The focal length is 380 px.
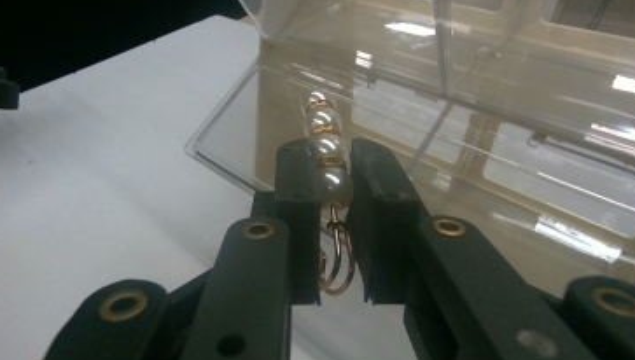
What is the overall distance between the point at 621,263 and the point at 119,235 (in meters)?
0.363

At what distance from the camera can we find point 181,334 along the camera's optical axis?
0.208ft

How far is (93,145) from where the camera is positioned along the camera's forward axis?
37.7cm

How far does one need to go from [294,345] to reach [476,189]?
0.189 metres

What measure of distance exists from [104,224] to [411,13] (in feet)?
0.948

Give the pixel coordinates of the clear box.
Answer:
(494, 96)

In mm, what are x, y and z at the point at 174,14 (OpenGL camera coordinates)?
(-433, 500, -1122)

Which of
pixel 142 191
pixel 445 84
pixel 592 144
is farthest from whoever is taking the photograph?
pixel 142 191

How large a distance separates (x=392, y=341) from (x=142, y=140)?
303 mm

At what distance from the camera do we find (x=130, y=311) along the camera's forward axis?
0.188 feet

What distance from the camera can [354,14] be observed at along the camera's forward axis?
0.277 metres

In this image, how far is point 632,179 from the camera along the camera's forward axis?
161mm

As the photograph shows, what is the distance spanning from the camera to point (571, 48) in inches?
8.78

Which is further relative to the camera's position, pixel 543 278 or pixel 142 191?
pixel 142 191

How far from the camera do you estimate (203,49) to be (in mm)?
534

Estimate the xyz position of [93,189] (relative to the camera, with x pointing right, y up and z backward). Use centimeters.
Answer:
(-20.0, -0.9, -33.1)

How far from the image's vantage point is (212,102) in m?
0.432

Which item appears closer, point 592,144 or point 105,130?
point 592,144
